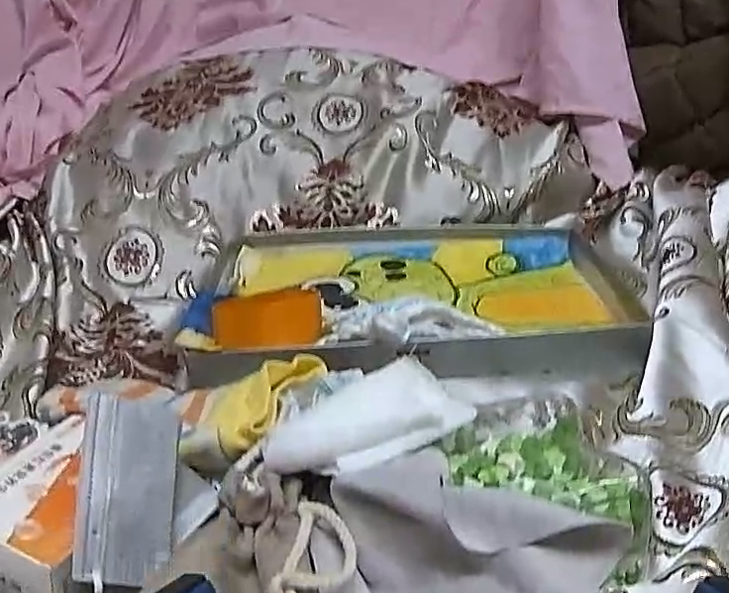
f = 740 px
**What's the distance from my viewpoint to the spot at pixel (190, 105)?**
859 mm.

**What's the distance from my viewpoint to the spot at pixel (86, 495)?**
308 mm.

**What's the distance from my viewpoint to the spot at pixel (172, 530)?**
333 mm.

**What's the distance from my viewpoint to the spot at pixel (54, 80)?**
1062 mm.

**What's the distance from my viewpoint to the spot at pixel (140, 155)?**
800 mm.

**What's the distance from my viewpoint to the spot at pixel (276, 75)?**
894 mm.

